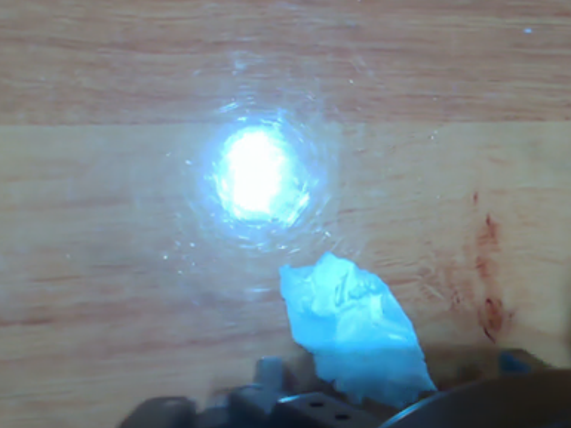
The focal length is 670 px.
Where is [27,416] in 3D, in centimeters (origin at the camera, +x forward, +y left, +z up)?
(27.6, 10.6, -8.4)

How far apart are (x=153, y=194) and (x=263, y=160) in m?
0.049

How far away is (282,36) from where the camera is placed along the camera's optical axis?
29.0 cm

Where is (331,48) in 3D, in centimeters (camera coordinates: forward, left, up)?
(28.9, -2.0, 7.2)

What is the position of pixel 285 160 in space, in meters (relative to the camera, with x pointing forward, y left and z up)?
(0.285, 0.000, 0.023)

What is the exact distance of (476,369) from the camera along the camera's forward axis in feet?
0.918

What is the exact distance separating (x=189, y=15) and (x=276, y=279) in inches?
4.73

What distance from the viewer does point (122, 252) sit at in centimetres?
28.1

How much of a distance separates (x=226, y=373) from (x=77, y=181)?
0.103 meters

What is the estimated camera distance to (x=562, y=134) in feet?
0.946

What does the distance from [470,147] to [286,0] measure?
0.101m

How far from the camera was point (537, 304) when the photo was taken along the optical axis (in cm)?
28.3

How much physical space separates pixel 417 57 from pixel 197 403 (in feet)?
0.568

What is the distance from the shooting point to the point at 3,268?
0.919 ft

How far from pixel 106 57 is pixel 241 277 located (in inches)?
4.39

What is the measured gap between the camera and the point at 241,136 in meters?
0.286

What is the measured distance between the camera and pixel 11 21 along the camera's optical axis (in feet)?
0.947

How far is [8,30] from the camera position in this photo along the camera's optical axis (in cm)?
28.8
